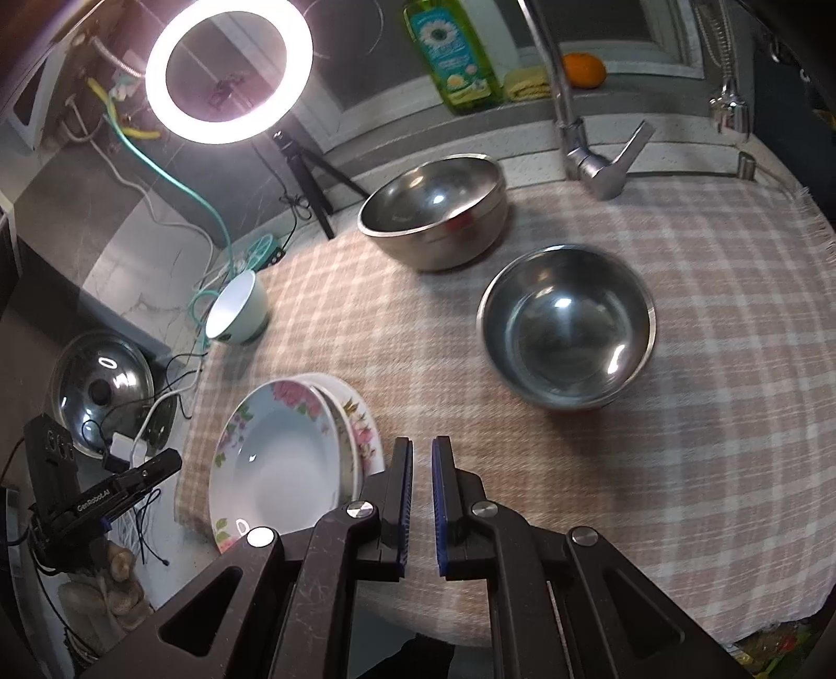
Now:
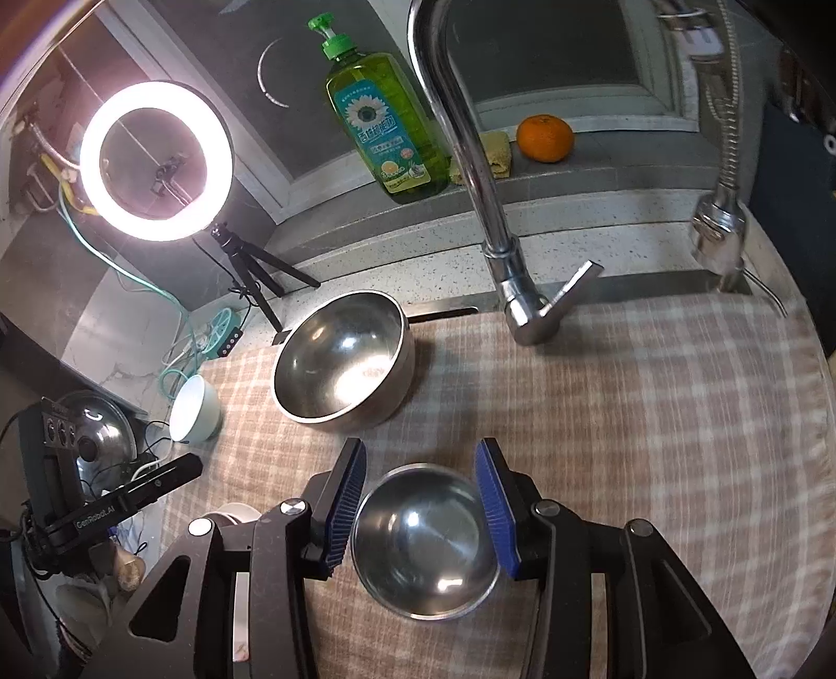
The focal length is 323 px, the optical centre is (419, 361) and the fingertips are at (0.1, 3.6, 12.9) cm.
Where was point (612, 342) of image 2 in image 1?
[667, 201]
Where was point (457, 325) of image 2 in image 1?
[534, 190]
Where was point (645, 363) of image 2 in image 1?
[698, 214]
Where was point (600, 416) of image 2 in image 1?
[676, 244]
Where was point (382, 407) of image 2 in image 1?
[477, 233]
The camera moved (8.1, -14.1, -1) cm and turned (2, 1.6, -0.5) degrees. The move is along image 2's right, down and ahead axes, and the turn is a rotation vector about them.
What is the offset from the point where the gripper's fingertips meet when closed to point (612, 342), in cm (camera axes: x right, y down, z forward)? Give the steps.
Match in image 1: (667, 201)
Lens distortion: too large to triangulate
Estimated depth ≈ 25.2 cm
Right of the camera ≈ 17.3 cm
Down from the camera ≈ -1.7 cm
Offset = (right, down, depth) - fingertips = (17.3, -1.7, 25.2) - (0.1, 3.6, 12.9) = (17.2, -5.3, 12.3) cm
Would closing now pinch that exact spot? no
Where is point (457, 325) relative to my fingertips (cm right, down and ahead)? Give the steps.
Match in image 1: (534, 190)
Lens distortion: too large to triangulate
Estimated depth ≈ 32.5 cm
Right of the camera = (x - centre x) * depth / focal length = (457 - 419) * 32.5 / 323 = 3.8 cm
Down from the camera = (y - centre y) * depth / focal length = (325 - 361) * 32.5 / 323 = -3.6 cm
Offset = (right, down, depth) - fingertips = (3.8, -3.6, 32.5) - (0.1, 3.6, 12.9) = (3.7, -7.2, 19.6) cm
Would closing now pinch that exact spot? no
